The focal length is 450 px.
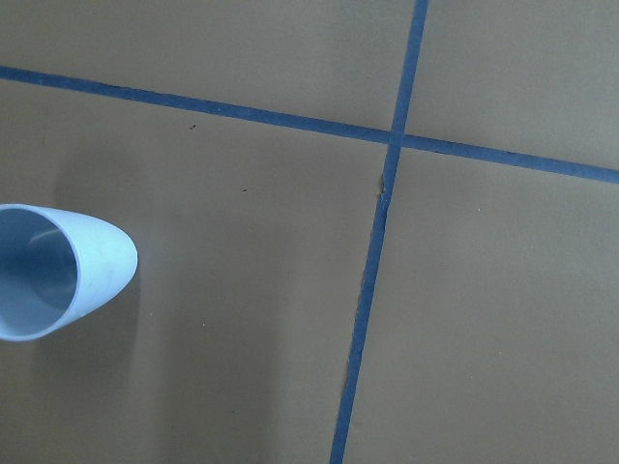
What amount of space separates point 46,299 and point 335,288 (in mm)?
209

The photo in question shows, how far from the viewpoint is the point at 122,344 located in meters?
0.36

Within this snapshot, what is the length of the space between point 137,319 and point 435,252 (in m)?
0.24

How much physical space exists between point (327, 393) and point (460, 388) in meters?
0.10

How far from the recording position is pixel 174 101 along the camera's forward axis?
354 millimetres

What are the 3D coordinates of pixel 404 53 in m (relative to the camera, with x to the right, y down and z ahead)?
(0.073, -0.137, 0.347)

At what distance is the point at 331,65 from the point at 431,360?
0.24 meters

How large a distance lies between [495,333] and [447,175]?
0.13m

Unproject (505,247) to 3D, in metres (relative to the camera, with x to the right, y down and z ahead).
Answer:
(0.151, 0.014, 0.347)

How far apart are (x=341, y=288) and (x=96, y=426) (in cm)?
22.9

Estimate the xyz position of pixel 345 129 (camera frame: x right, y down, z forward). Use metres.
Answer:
(0.027, -0.079, 0.349)

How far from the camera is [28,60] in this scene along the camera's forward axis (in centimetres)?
35.9

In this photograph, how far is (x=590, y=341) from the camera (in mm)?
346

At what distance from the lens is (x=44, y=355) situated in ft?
1.19

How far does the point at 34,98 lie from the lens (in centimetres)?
35.9

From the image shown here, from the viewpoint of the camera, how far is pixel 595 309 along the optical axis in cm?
34.5

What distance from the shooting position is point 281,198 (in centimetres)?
35.2

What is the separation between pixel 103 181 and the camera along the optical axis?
358 millimetres
